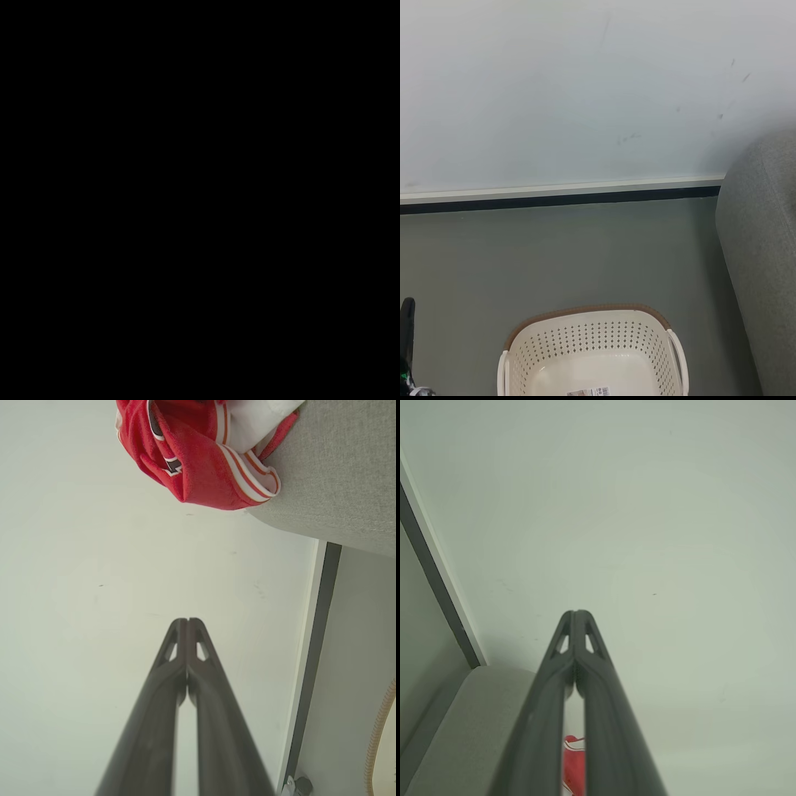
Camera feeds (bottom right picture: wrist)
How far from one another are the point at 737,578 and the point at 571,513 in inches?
15.43

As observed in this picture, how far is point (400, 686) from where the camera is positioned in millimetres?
567

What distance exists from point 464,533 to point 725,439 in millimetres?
572

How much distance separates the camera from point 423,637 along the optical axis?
2.134 ft

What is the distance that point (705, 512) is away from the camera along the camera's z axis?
0.588 metres

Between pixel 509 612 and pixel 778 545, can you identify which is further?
pixel 509 612

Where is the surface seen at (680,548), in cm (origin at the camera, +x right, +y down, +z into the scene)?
(18.9, -11.2, 62.9)

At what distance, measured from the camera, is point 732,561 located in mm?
600

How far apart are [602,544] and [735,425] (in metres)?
0.330

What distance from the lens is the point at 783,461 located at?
540 millimetres

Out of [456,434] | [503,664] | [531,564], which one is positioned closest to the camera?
[456,434]

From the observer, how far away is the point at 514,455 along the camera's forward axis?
1.701 ft

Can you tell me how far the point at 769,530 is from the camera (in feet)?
1.860

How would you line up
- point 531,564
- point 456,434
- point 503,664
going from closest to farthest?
1. point 456,434
2. point 531,564
3. point 503,664

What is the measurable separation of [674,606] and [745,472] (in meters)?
0.319

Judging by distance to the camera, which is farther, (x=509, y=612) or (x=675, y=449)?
(x=509, y=612)

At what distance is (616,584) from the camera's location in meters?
0.669

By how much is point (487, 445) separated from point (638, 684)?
28.78 inches

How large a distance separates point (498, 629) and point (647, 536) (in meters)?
0.467

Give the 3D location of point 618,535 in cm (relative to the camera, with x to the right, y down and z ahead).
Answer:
(4.8, -14.2, 60.9)

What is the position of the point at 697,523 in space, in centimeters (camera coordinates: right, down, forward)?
(21.7, -16.3, 60.0)

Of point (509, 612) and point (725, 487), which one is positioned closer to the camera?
point (725, 487)

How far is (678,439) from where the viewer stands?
0.522 meters
